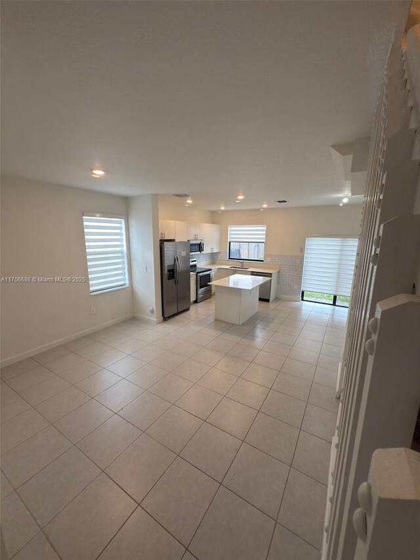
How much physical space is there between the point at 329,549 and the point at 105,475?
61.3 inches

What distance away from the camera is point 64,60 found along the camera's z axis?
0.97 metres

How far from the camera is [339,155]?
6.35 ft

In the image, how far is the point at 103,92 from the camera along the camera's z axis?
1.17 m

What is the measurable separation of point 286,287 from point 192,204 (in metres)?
3.31

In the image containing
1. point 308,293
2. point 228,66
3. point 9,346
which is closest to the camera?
point 228,66

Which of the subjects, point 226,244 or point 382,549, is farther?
point 226,244

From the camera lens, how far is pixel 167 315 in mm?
4625

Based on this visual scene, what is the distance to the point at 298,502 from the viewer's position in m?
1.52

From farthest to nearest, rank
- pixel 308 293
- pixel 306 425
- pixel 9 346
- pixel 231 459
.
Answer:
pixel 308 293
pixel 9 346
pixel 306 425
pixel 231 459

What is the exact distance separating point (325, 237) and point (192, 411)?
4.96 meters

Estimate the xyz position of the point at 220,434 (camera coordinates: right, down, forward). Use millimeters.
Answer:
(91, 1386, 2023)

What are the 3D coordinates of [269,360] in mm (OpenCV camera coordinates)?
(840, 1142, 3186)

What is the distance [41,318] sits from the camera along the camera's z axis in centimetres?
331

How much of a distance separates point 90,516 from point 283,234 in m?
5.96

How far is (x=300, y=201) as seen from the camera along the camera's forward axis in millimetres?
4750

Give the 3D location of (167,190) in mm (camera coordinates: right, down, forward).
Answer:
(-698, -1460, 3658)

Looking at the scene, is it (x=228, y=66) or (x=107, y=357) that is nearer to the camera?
(x=228, y=66)

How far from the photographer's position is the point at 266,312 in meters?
5.19

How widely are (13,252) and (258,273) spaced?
4.98 metres

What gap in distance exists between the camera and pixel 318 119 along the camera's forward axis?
56.2 inches

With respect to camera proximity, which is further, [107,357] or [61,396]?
[107,357]

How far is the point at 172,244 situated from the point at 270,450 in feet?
11.8
